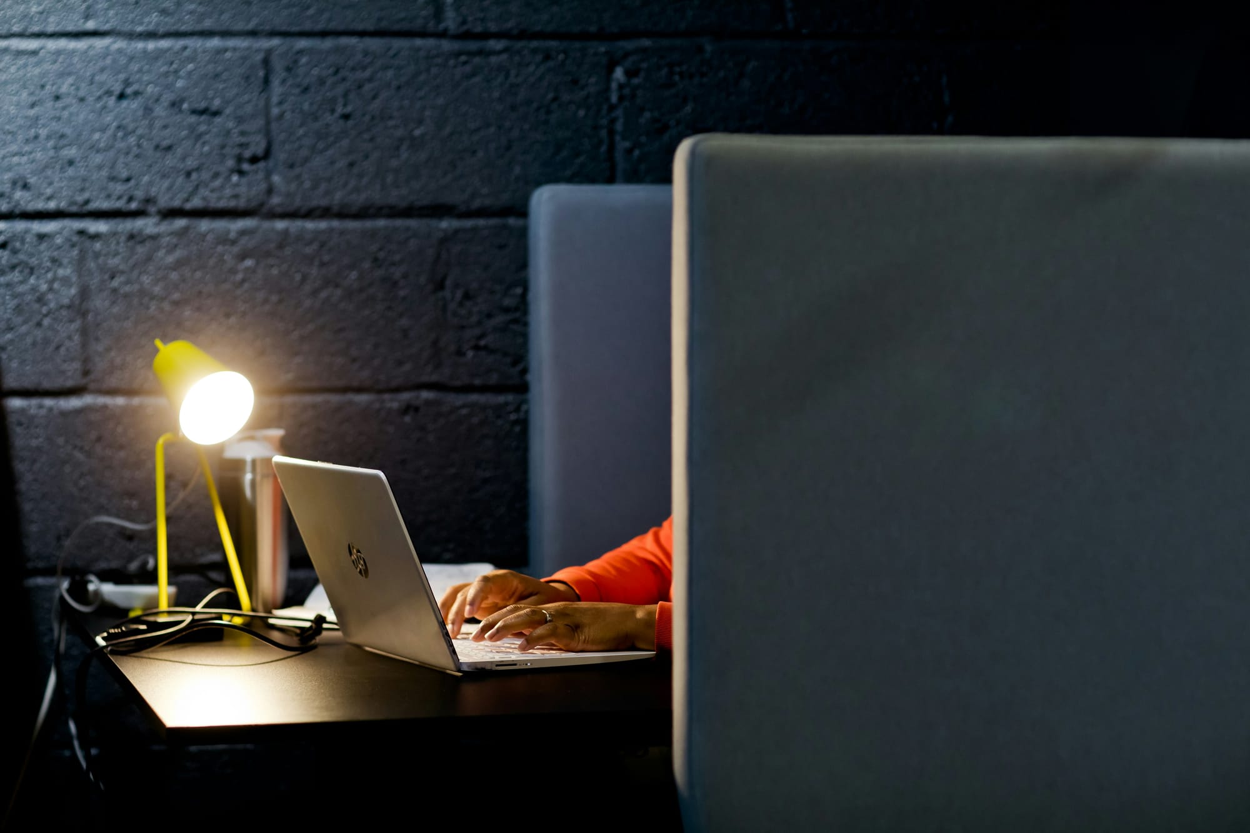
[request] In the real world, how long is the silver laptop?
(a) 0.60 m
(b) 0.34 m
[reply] b
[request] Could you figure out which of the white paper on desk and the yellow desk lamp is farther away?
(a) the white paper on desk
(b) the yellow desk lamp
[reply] a
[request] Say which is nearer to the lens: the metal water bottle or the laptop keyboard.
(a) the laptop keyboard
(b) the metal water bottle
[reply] a
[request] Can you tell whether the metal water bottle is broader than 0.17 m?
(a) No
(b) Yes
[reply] a
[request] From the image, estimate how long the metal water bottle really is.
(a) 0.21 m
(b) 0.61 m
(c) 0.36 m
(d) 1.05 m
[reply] a
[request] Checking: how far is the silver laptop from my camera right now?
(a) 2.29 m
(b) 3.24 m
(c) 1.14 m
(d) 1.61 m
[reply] c
